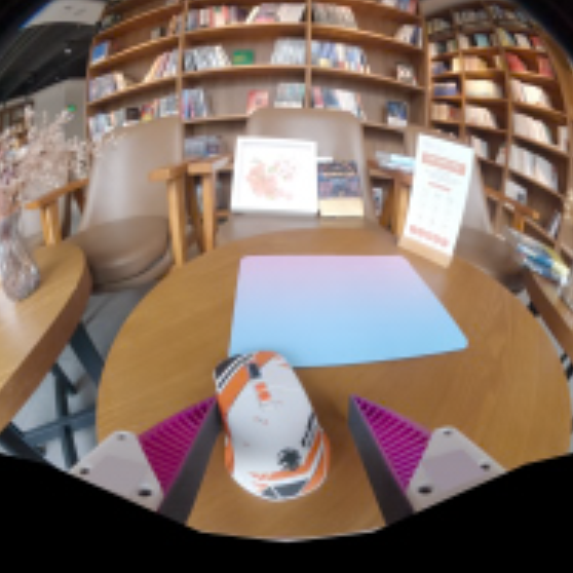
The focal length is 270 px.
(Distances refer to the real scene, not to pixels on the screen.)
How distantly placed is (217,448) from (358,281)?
0.873ft

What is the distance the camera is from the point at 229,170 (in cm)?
173.5

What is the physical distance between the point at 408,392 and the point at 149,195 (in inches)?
41.26

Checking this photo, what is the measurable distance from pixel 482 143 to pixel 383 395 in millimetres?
3037

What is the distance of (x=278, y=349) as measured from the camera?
248 millimetres

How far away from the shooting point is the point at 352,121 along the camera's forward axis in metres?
0.890

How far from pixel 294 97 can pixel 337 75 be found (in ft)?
1.237

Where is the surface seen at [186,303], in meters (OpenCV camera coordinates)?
(-0.119, 0.019, 0.305)

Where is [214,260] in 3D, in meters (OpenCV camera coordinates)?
(-0.108, -0.040, 0.393)

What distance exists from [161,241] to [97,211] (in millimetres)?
478

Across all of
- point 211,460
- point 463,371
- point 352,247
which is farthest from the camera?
point 352,247

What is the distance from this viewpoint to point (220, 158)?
0.755 meters

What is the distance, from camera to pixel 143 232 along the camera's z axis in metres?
0.752

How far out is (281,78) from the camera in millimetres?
1538

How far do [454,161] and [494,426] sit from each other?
1.235 feet

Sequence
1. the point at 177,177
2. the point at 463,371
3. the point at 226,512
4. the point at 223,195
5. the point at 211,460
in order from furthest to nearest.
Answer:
the point at 223,195
the point at 177,177
the point at 463,371
the point at 211,460
the point at 226,512

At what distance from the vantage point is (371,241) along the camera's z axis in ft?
1.526

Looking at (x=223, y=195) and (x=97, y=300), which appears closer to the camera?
(x=97, y=300)

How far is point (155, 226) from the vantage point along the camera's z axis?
0.795 metres

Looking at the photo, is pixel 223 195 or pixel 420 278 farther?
pixel 223 195

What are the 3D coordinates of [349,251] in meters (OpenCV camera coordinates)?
(0.102, -0.058, 0.427)

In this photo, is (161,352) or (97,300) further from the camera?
(97,300)

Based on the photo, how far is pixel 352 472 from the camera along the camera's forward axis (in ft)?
0.495
